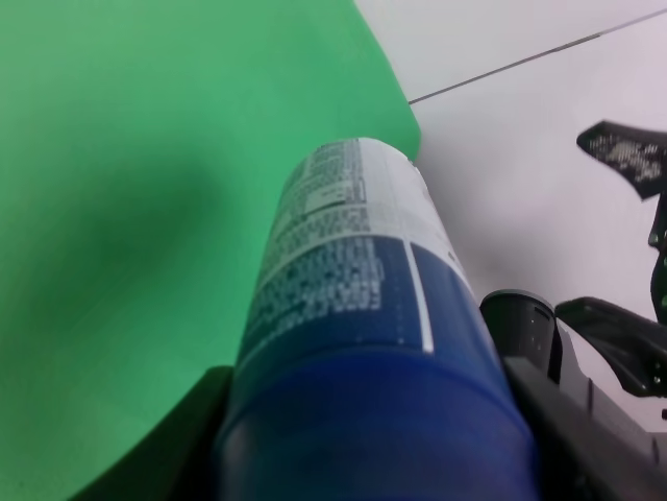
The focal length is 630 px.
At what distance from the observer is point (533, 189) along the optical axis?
70.1 centimetres

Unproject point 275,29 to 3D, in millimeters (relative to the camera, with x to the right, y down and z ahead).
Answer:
(-45, -172, 504)

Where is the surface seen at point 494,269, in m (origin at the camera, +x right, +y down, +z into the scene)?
(0.207, 0.029, 0.809)

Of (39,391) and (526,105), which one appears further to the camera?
(526,105)

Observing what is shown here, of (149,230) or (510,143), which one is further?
(510,143)

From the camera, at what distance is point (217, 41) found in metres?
0.462

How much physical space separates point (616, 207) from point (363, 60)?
32.3cm

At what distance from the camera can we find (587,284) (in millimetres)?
785

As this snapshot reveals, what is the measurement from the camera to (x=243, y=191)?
0.479 metres

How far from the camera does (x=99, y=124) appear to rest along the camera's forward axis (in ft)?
1.295

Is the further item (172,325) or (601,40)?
(601,40)

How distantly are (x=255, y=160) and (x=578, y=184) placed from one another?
0.376m

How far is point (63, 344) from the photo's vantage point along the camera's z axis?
1.249ft

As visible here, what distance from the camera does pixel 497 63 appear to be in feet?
1.974

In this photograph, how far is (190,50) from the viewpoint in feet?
1.459

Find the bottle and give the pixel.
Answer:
(354, 282)

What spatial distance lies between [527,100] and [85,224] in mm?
434

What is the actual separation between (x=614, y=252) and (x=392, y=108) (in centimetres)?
32.2
